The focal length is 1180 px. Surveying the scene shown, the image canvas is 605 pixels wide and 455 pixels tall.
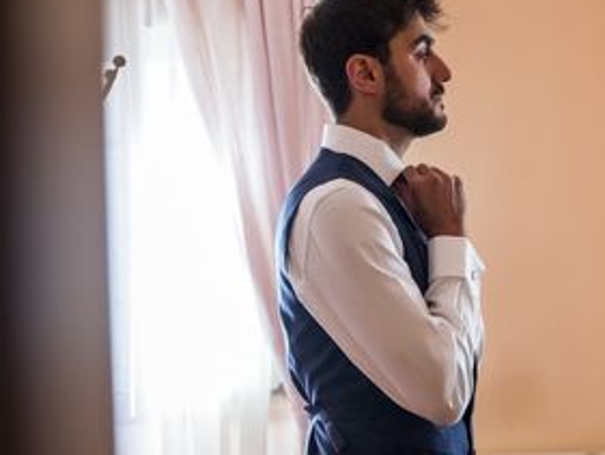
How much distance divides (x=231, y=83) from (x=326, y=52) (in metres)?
1.52

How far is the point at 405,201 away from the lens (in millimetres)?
1824

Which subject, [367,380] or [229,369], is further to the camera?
[229,369]

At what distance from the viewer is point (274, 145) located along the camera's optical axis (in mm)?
3275

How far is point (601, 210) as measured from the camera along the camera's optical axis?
3.31 meters

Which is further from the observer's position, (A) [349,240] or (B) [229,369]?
(B) [229,369]

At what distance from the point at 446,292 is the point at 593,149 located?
1.79 meters

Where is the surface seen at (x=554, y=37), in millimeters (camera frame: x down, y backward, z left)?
(-544, -3320, -723)

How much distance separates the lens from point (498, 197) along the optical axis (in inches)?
131

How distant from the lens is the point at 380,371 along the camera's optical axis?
159 cm

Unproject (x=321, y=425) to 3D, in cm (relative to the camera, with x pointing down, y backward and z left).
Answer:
(29, -176, -3)

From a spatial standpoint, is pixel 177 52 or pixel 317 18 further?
pixel 177 52

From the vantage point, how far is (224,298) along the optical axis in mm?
3360

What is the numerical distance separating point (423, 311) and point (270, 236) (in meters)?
1.71

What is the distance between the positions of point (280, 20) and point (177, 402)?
1.11 m

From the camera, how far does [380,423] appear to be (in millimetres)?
1683

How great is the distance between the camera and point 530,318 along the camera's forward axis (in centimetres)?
332

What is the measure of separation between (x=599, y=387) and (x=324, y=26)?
6.07 ft

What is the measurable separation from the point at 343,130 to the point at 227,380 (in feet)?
5.39

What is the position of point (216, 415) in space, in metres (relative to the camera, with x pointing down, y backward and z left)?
(0.52, -3.33, 0.24)

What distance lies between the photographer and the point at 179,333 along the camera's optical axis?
3.36 meters
